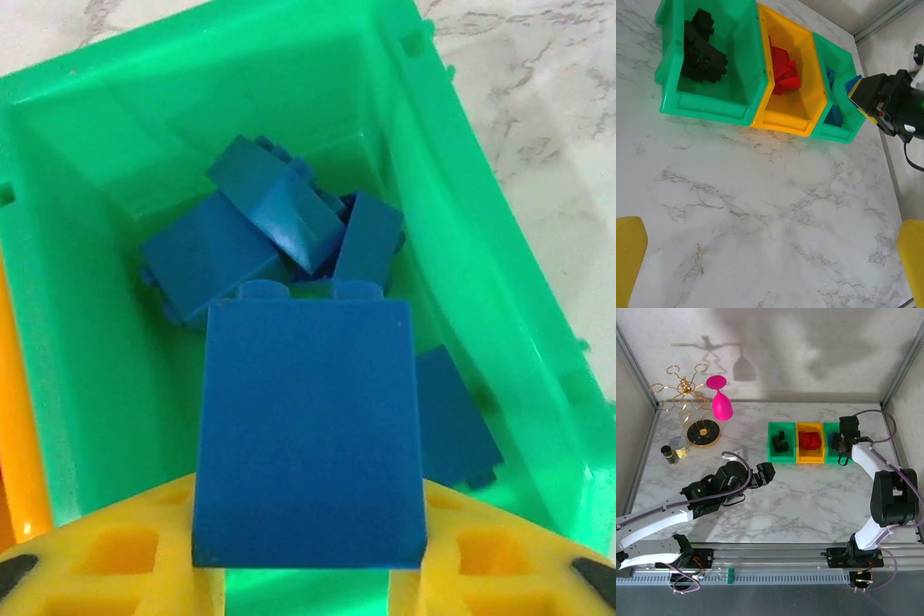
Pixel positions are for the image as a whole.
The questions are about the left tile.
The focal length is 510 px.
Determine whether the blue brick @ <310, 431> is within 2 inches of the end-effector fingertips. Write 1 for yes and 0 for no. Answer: 1
